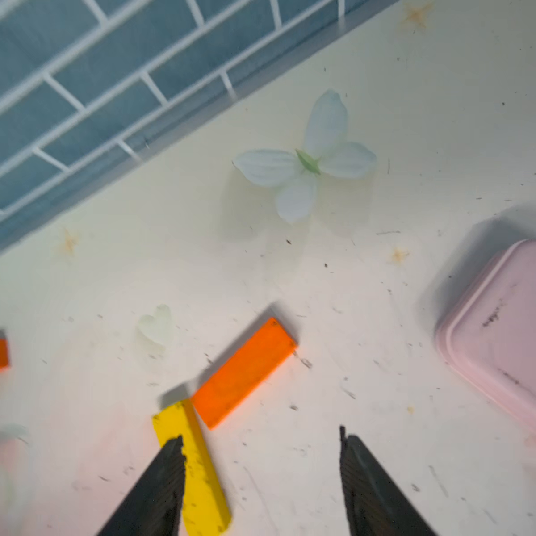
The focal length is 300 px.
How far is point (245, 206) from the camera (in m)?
0.27
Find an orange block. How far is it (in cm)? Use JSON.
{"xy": [270, 345], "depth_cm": 22.6}
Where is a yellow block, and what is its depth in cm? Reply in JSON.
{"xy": [207, 516], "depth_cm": 21.5}
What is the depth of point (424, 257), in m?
0.22
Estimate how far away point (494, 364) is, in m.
0.17
